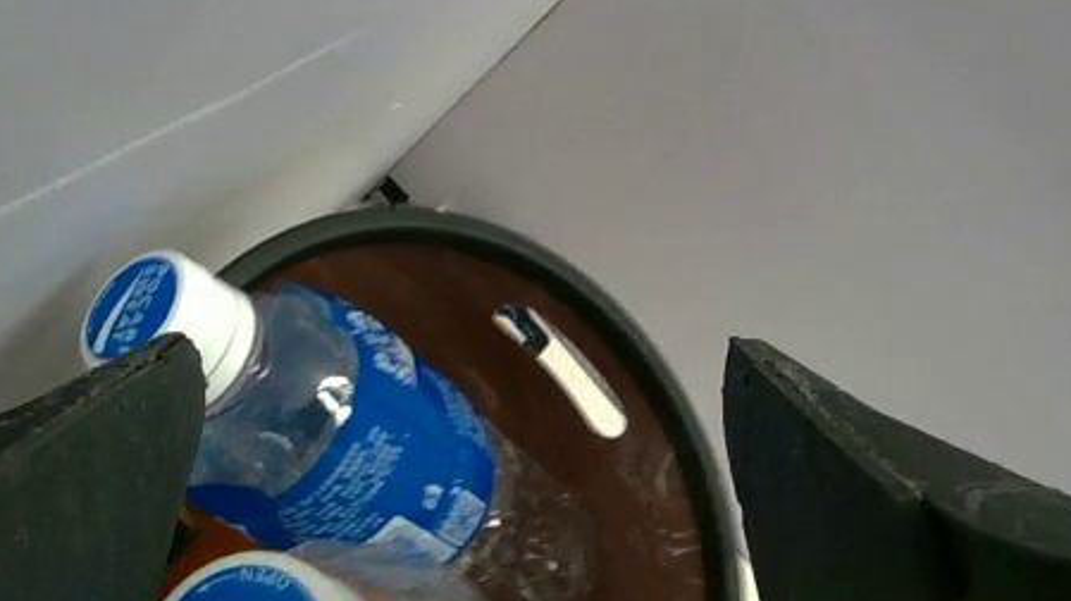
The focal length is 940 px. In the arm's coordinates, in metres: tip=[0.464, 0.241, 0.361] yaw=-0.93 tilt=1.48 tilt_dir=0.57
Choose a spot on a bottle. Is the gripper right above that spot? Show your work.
Bottle: at (337, 440)
Going straight down, the gripper lands at: (251, 495)
Offset right in the picture ~ 0.013 m
Offset up in the picture ~ 0.013 m
Picture right, in the arm's axes = (cos(yaw), sin(yaw)) = (cos(-0.93), sin(-0.93)) = (0.598, -0.802)
Picture up, in the arm's axes = (-sin(yaw), cos(yaw)) = (0.802, 0.598)
Move = offset right * picture right + offset up * picture up = 0.013 * (0.598, -0.802) + 0.013 * (0.802, 0.598) = (0.018, -0.003) m
New position = tip + move = (0.464, 0.241) + (0.018, -0.003) = (0.482, 0.238) m
Distance to move = sqrt(0.018**2 + (-0.003)**2) = 0.018 m
Lined up (within 0.02 m)? 0.018 < 0.02, so yes
